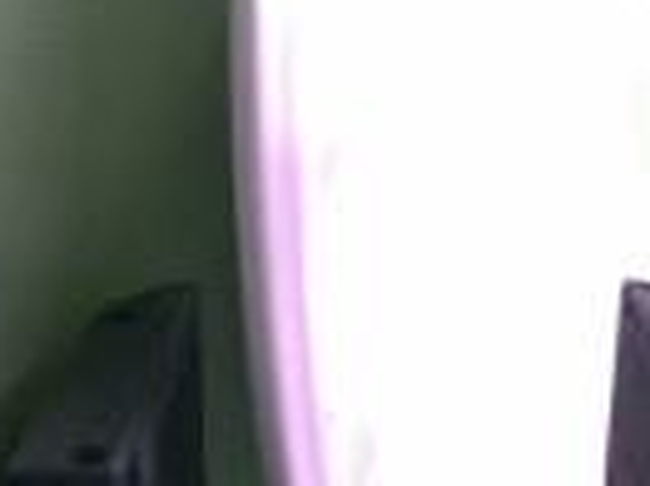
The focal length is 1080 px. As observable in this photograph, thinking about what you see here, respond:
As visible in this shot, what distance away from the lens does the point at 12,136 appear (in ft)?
0.33

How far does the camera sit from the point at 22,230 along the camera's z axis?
0.330 ft

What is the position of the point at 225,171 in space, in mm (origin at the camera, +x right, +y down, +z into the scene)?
(-12, -9, 132)

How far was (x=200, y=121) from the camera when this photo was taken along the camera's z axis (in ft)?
0.41

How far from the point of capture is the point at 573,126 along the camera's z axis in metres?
0.21

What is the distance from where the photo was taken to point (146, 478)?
7.2 cm

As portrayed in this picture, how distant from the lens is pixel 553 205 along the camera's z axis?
0.21 metres

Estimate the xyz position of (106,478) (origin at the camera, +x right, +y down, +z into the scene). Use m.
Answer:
(-0.013, 0.015, 0.066)

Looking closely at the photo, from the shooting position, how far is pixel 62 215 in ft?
0.34

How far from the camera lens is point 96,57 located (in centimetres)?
11.0

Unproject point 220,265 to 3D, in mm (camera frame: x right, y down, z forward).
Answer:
(-12, 3, 122)

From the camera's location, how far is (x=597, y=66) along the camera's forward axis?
0.724ft
